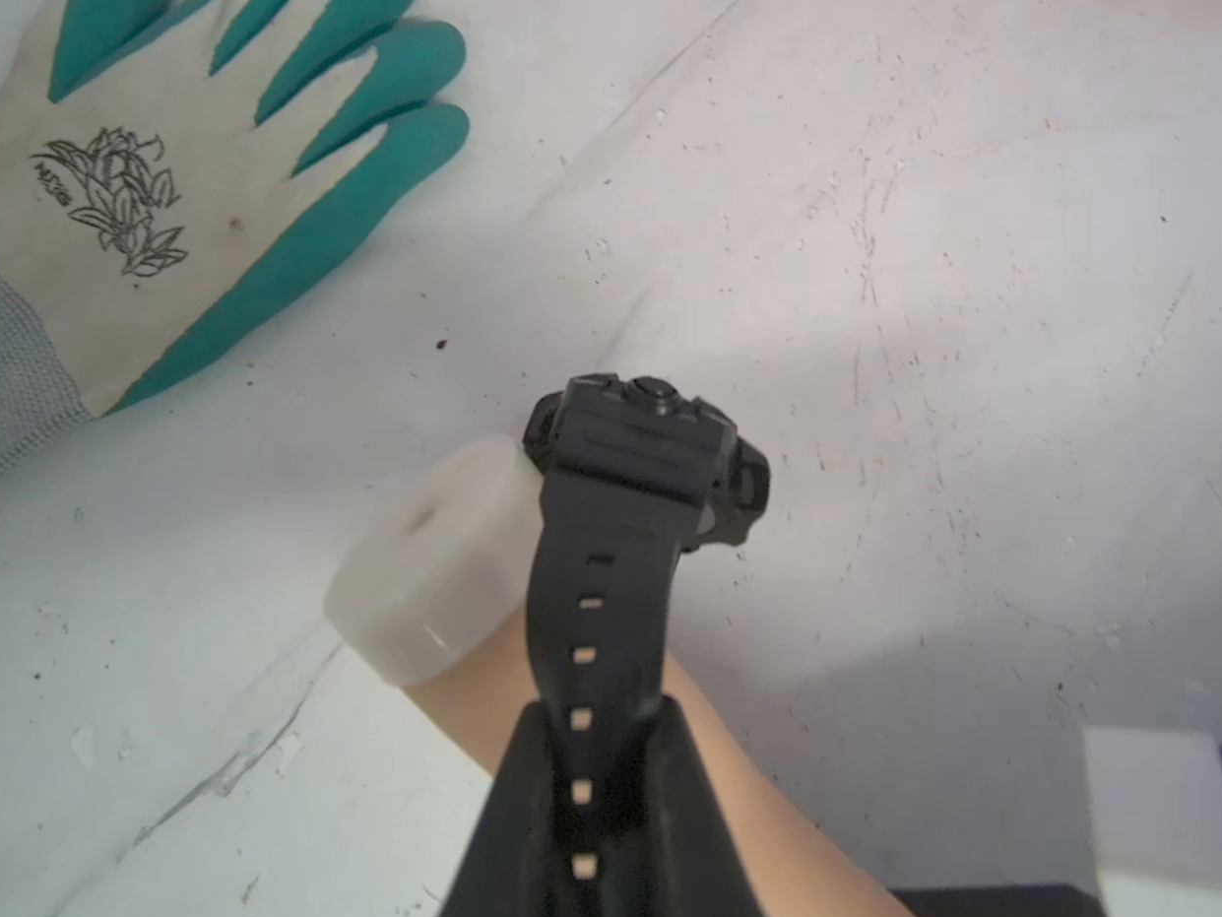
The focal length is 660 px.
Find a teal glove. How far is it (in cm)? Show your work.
Location: (203, 142)
Edges: (0, 90), (208, 363)
Size in the image = √((208 - 0)² + (363 - 90)²) = 343 px
Actual size ≈ 9.9 cm
Distance from the camera = focal length · actual size / size in the image = 660 · 9.9 / 343 = 19.0 cm
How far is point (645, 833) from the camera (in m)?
0.075
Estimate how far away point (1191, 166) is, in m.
0.289
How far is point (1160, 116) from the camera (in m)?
0.291
